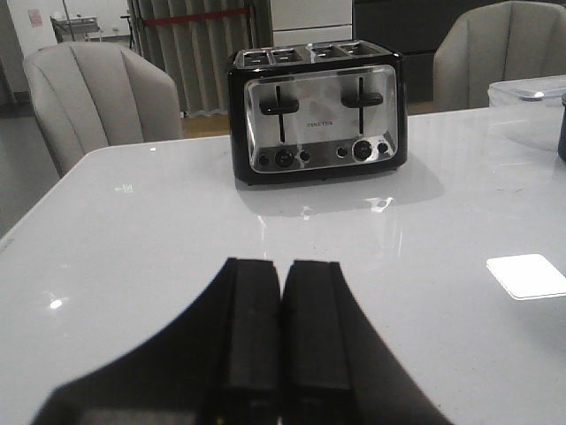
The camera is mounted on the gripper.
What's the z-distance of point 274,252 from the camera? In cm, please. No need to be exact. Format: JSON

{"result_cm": 49}

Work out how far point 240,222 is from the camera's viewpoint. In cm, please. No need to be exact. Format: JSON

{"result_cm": 56}

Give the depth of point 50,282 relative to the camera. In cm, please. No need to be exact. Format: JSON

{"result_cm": 47}

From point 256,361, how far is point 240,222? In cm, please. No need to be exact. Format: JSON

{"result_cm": 49}

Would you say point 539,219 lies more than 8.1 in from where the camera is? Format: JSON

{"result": true}

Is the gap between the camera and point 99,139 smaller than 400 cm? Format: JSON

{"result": true}

